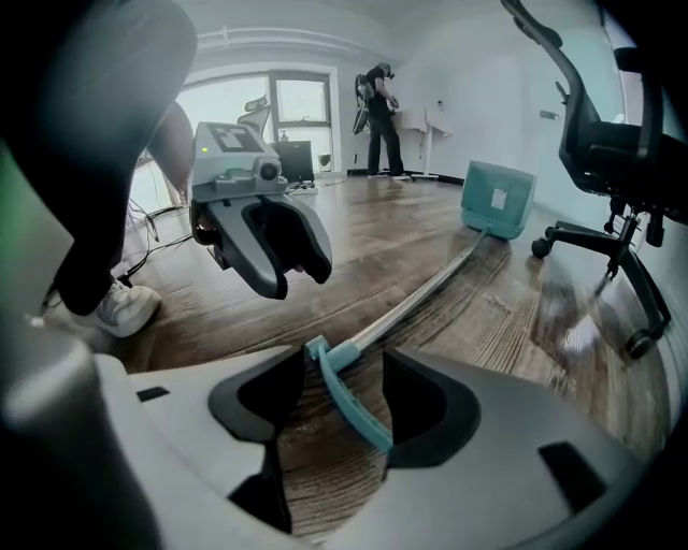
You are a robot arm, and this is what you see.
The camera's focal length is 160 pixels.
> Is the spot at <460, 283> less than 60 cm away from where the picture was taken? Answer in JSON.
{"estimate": true}
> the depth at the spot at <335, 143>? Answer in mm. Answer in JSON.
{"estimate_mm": 2305}
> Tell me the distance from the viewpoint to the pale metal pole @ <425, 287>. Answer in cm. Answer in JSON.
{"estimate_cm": 21.6}
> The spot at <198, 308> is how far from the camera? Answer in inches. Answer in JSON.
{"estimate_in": 8.6}
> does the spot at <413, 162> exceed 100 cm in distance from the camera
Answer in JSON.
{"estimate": true}
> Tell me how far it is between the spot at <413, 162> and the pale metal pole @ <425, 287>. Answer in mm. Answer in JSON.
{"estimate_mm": 2962}
